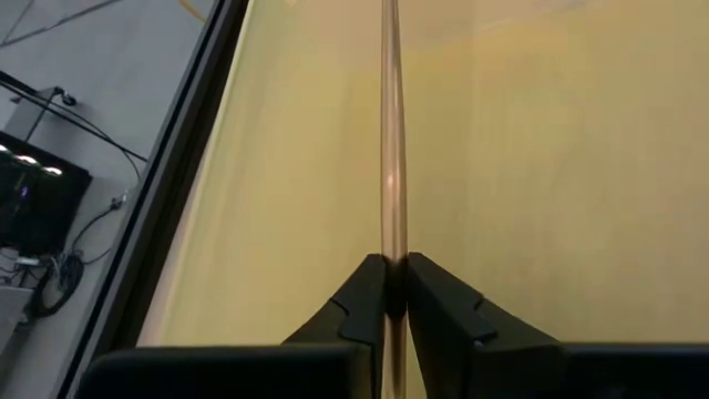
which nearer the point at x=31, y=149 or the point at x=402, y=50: point at x=402, y=50
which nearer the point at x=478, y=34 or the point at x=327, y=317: point at x=327, y=317
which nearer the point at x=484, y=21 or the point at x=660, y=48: point at x=660, y=48
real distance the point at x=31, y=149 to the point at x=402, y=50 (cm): 231.8
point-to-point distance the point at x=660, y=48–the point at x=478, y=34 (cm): 7.0
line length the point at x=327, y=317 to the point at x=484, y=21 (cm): 16.2
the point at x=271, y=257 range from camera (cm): 16.5
